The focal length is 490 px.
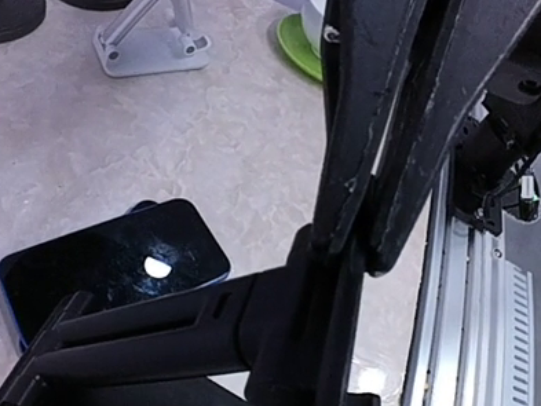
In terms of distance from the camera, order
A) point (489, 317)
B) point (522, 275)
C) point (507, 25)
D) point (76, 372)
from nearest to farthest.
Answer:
point (507, 25), point (76, 372), point (489, 317), point (522, 275)

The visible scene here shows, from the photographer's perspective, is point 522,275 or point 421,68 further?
point 522,275

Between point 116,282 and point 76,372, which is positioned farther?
point 116,282

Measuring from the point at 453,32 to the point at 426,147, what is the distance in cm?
2.3

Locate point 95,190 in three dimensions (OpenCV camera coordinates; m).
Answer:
(-0.130, -0.010, 0.346)

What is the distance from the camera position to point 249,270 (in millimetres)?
352

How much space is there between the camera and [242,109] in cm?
45.9

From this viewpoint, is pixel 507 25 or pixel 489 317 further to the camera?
pixel 489 317

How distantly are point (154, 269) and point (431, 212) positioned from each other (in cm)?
28.6

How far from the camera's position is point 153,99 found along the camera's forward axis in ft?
1.393

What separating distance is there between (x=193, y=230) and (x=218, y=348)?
24.5 cm

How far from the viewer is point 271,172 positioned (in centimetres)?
42.0

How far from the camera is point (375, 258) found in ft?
0.301

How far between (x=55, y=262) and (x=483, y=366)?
1.111ft

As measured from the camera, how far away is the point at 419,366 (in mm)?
349

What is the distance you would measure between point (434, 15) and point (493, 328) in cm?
38.6

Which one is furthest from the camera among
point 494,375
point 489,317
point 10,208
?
point 489,317

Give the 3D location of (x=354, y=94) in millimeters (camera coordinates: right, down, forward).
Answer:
(15, -20, 85)

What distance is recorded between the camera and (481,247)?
18.19 inches

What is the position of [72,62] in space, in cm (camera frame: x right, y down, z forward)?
(-18.6, -13.0, 41.7)

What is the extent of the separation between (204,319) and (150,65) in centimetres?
39.0

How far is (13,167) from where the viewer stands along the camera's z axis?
33.1 centimetres

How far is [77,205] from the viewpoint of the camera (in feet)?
1.090
